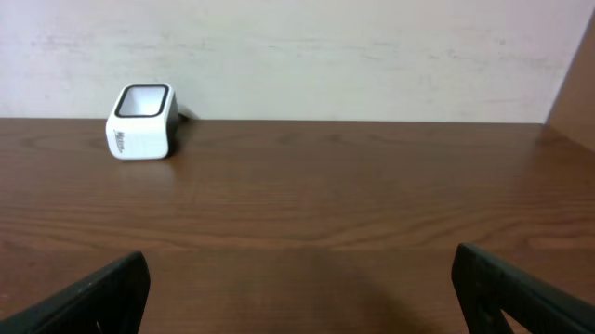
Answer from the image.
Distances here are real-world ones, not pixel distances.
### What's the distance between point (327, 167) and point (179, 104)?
About 333 millimetres.

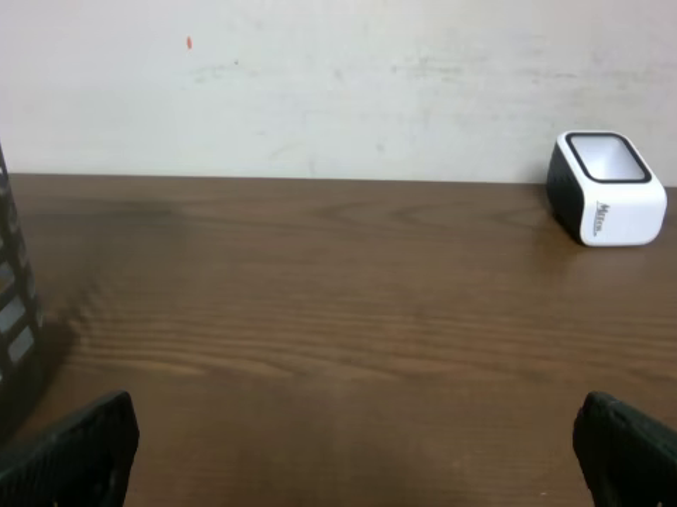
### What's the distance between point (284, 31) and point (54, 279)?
About 358 millimetres.

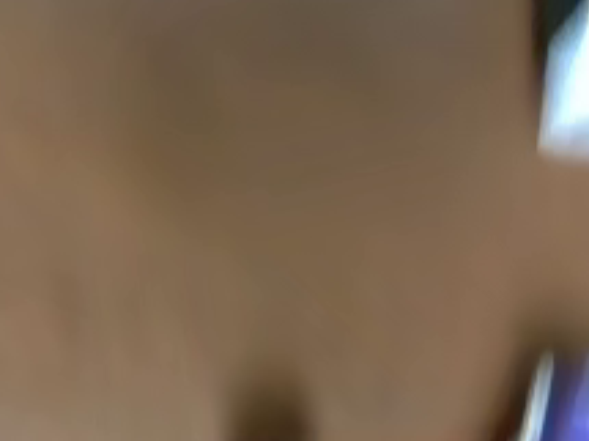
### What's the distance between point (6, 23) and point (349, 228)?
About 166 millimetres.

